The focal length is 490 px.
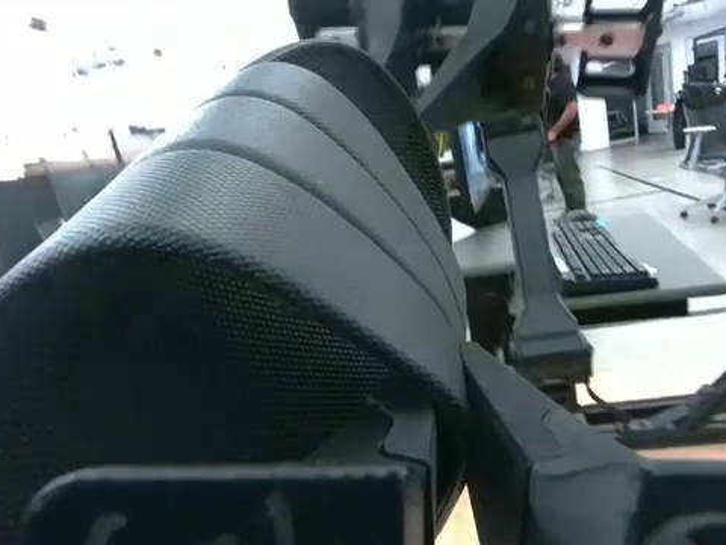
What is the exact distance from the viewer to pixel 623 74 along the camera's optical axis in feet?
0.722

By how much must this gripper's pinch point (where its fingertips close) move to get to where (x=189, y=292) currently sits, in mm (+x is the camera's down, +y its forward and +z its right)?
(-15, 8, -58)

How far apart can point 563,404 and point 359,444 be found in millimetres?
548

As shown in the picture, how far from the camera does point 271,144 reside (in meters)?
0.089

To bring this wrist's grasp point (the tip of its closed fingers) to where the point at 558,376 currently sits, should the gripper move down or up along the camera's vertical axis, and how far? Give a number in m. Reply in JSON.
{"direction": "down", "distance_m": 0.092}

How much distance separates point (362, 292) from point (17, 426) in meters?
0.082

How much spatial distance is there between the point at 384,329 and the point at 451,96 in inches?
5.73

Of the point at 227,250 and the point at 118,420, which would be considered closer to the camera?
the point at 227,250

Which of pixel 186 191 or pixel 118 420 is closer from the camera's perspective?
pixel 186 191

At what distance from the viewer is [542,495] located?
52 mm

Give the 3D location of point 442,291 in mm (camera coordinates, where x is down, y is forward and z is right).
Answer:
(4, 99, 16)

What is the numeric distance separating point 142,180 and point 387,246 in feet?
0.137

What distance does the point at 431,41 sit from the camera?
0.233m

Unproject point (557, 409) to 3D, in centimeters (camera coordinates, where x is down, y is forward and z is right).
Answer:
(2.0, 7.0, 2.9)

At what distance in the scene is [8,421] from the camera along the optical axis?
0.105 m

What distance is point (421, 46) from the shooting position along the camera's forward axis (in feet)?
0.750

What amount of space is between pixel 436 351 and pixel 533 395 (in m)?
0.018

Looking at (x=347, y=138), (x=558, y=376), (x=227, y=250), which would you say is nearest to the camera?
(x=227, y=250)

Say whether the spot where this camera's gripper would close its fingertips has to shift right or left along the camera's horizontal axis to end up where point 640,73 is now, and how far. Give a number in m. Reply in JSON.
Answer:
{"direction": "right", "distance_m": 0.111}

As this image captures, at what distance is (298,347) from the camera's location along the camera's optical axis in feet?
0.409

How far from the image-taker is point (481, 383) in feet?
0.263

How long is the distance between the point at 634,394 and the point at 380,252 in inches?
26.22

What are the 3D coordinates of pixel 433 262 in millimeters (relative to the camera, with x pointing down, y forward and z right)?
(-2, 102, 15)

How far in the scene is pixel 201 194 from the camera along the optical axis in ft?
0.249

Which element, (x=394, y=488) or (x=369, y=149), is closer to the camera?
(x=394, y=488)

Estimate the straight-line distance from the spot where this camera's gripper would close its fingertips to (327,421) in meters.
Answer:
0.039

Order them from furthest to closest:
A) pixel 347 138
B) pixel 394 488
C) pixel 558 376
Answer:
1. pixel 558 376
2. pixel 347 138
3. pixel 394 488
